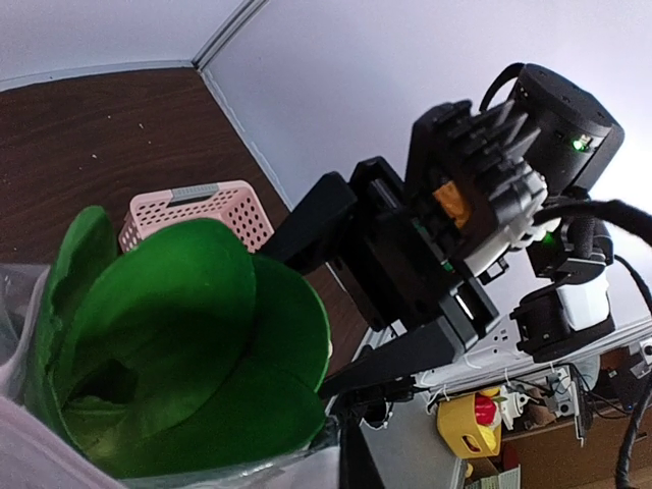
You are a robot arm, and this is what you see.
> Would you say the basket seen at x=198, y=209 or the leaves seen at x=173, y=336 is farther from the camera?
The basket.
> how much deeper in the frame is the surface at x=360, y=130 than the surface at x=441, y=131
556 mm.
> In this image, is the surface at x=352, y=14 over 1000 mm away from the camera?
No.
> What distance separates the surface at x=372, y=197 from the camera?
157 mm.
